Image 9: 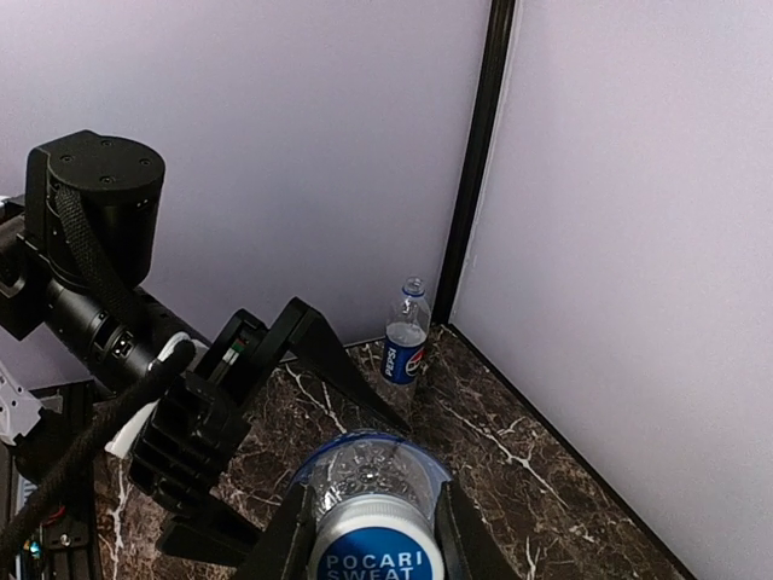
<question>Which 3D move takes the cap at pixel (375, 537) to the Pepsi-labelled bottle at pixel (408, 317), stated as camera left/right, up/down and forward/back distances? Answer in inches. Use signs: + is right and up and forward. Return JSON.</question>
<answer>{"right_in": 1.8, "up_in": 0.4, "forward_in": 19.8}</answer>
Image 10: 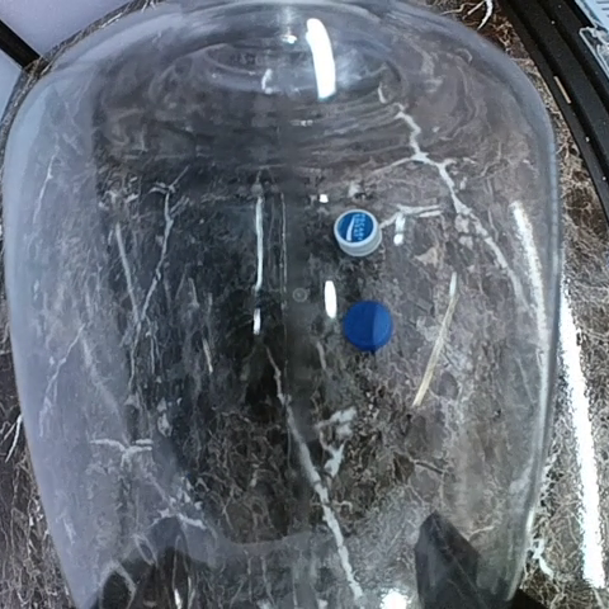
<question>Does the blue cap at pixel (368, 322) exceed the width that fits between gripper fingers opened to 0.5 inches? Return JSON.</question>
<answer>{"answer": true}</answer>
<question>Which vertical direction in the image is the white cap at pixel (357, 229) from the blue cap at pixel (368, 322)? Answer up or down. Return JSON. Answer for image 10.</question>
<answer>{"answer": "up"}</answer>
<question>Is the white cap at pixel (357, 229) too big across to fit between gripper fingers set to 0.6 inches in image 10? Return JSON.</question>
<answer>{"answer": true}</answer>
